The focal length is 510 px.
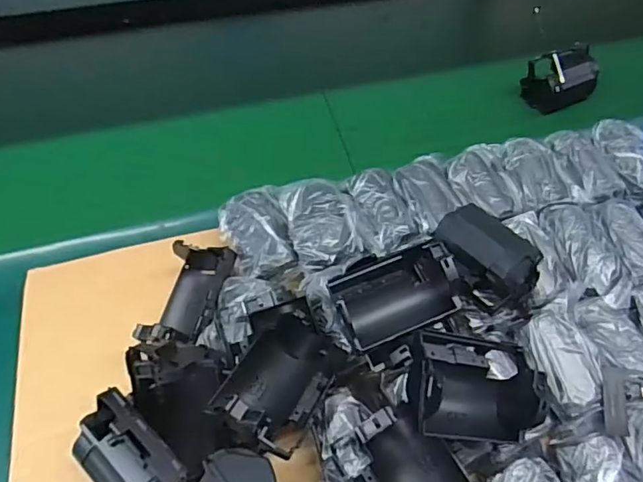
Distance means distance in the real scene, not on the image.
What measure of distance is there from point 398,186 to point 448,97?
0.200 metres

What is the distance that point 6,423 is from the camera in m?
0.358

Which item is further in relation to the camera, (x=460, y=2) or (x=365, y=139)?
(x=460, y=2)

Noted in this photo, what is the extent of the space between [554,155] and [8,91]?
0.606 m

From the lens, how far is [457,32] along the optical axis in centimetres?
112.8

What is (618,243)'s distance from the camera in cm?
33.9

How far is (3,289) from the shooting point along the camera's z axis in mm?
409

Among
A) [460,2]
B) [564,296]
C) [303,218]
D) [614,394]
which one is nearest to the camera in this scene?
[614,394]

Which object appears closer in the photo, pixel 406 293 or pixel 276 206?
pixel 406 293

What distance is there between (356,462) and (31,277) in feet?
0.911

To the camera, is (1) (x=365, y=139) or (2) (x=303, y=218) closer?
(2) (x=303, y=218)

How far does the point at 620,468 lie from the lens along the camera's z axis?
0.870 feet

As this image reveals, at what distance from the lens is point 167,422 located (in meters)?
0.322

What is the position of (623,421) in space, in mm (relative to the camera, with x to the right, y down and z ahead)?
(178, 107, 280)

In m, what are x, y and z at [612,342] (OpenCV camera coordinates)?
(0.185, 0.064, 0.302)

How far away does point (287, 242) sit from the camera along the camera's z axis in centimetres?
36.9

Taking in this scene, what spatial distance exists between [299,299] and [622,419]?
0.207 metres

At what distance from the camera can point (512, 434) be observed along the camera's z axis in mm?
270

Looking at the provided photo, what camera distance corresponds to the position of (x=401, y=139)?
0.544 meters

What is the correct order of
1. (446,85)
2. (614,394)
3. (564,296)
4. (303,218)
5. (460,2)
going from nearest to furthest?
(614,394), (564,296), (303,218), (446,85), (460,2)

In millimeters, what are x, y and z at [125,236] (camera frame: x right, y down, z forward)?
(-147, -4, 423)

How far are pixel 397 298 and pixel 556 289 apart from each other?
11.2cm

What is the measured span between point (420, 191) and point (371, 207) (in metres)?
0.040
